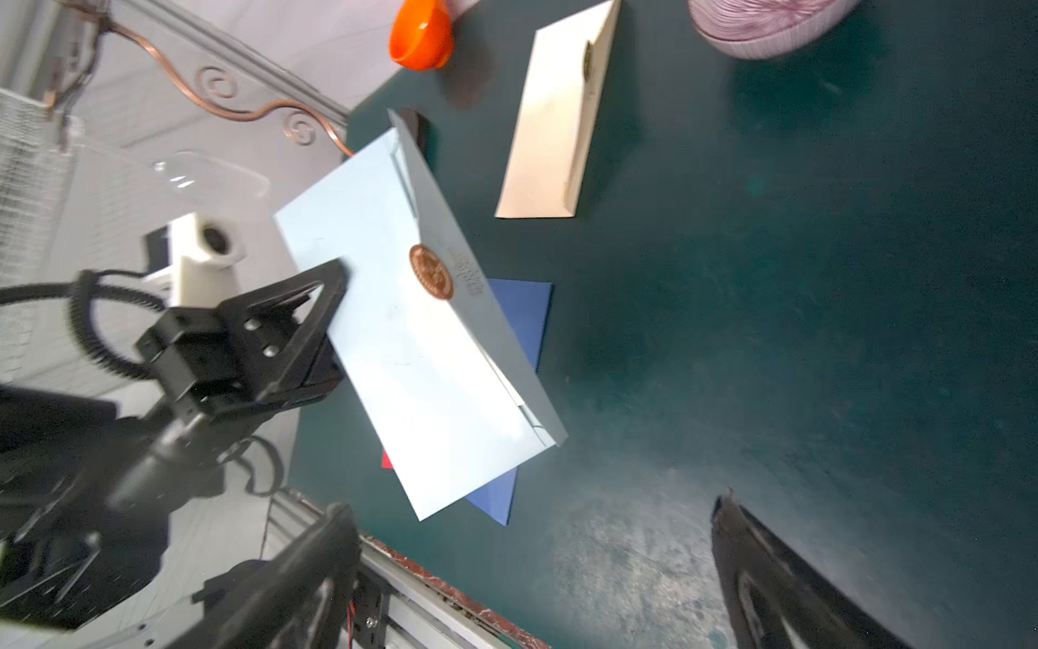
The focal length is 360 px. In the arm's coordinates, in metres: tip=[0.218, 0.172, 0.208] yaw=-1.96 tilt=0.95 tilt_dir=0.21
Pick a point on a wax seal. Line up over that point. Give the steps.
Wax seal: pixel (432, 279)
Where the gripper would land: (713, 468)
Offset right in the image ≈ -0.087 m
Offset up in the image ≈ 0.094 m
Image right, in the arm's axes = (cos(yaw), sin(yaw)) = (cos(-1.96), sin(-1.96)) = (-0.379, -0.925)
Image up, in the arm's axes = (-sin(yaw), cos(yaw)) = (0.925, -0.379)
Move = offset right * image right + offset up * image up = -0.087 * (-0.379, -0.925) + 0.094 * (0.925, -0.379) = (0.120, 0.045) m
Goal = tip + move = (0.218, 0.172) + (0.120, 0.045) = (0.338, 0.217) m
Length of the move = sqrt(0.120^2 + 0.045^2) = 0.128 m
Lined up to begin with (within 0.02 m)? 0.128 >= 0.02, so no
